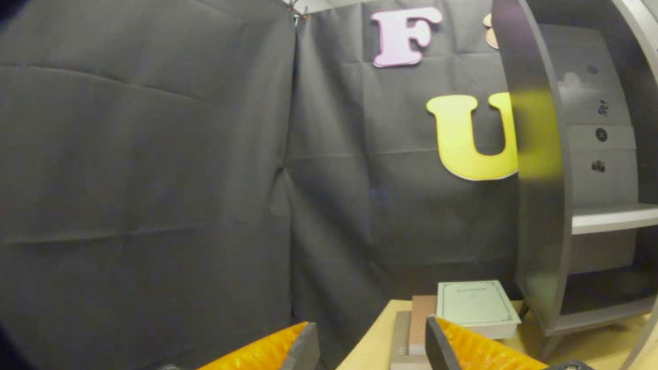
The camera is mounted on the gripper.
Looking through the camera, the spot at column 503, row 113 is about seven hundred fifty-seven millimetres away.
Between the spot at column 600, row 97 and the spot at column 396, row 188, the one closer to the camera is the spot at column 600, row 97.
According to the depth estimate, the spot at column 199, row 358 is five hundred sixty-seven millimetres from the camera.
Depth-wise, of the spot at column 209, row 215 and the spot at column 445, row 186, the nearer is the spot at column 209, row 215.
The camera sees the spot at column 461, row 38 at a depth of eight hundred fifty-three millimetres.
